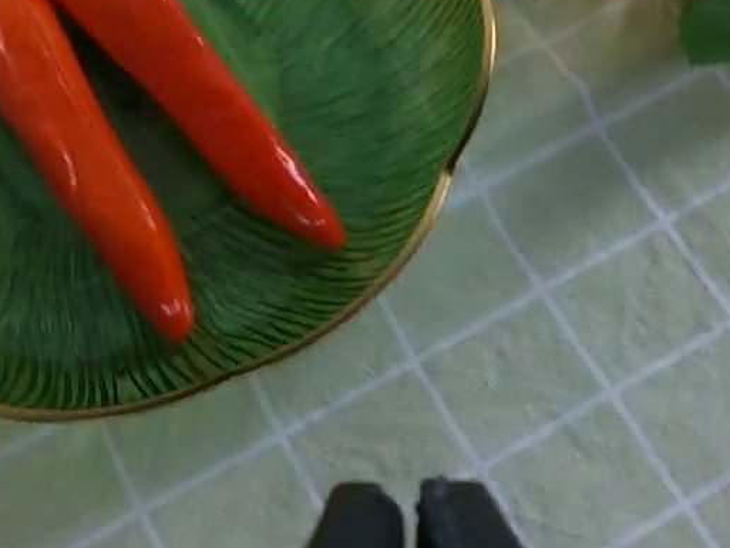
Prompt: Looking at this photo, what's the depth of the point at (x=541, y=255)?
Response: 16.5 inches.

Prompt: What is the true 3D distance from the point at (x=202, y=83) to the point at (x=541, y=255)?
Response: 4.8 inches.

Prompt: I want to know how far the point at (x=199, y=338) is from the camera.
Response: 15.9 inches.

